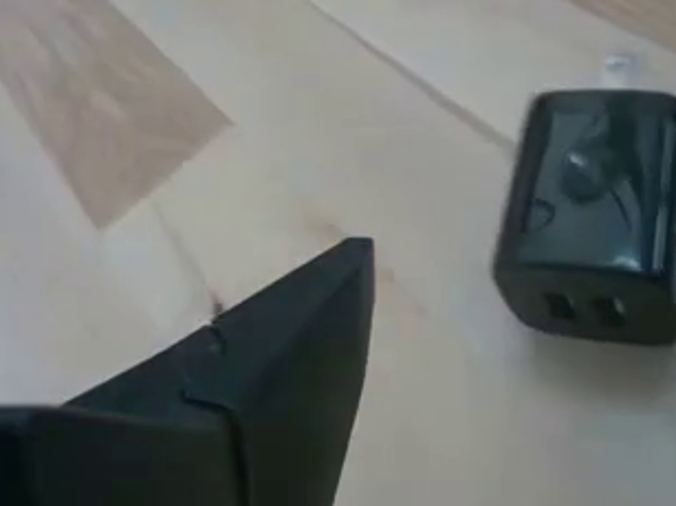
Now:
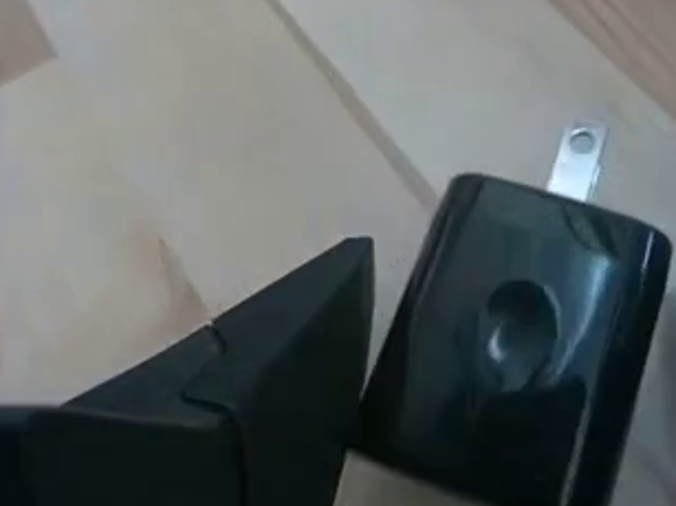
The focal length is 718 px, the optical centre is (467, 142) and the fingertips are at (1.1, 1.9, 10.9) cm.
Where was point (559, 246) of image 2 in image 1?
[611, 120]
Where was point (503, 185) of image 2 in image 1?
[566, 95]
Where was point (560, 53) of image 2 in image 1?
[597, 40]
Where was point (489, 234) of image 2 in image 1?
[564, 125]
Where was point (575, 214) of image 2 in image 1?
[618, 100]
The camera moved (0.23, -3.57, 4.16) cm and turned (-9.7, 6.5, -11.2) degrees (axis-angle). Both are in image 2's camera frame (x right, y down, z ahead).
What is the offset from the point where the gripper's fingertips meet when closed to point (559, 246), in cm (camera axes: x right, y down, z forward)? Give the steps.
In image 1: (611, 120)
Lens distortion: small
Without the rotation = (611, 120) rotated by (9.7, -6.5, 11.2) degrees = (543, 19)
Shift in y = 19 - 246 = -227 px
Pixels from centre = 19 - 142 = -123 px
Depth = (focal length × move down - pixels from centre × move ahead) / shift = (718 × (-3.57) - (-123) × 4.16) / (-227) = (-2563.26 - (-511.68)) / (-227) = -2051.58 / (-227) = 9.0 cm
Right of the camera = (x - centre x) × depth / focal length = (559 - 467) × 9.0 / 718 = 1.2 cm
Down from the camera = (y - centre y) × depth / focal length = (246 - 142) × 9.0 / 718 = 1.3 cm
Offset = (right, down, depth) - fingertips = (1.2, 1.3, 9.0) - (1.1, 1.9, 10.9) = (0.1, -0.6, -1.9) cm
Would closing now pinch that exact spot? maybe
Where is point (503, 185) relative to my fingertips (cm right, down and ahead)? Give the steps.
In image 1: (566, 95)
Lens distortion: small
Without the rotation = (566, 95) rotated by (9.7, -6.5, 11.2) degrees = (505, -15)
Shift in y = -15 - 185 = -200 px
Pixels from centre = -15 - 142 = -157 px
Depth = (focal length × move down - pixels from centre × move ahead) / shift = (718 × (-3.57) - (-157) × 4.16) / (-200) = (-2563.26 - (-653.12)) / (-200) = -1910.14 / (-200) = 9.6 cm
Right of the camera = (x - centre x) × depth / focal length = (503 - 467) × 9.6 / 718 = 0.5 cm
Down from the camera = (y - centre y) × depth / focal length = (185 - 142) × 9.6 / 718 = 0.6 cm
Offset = (right, down, depth) - fingertips = (0.5, 0.6, 9.6) - (1.1, 1.9, 10.9) = (-0.6, -1.3, -1.3) cm
Would closing now pinch that exact spot? maybe
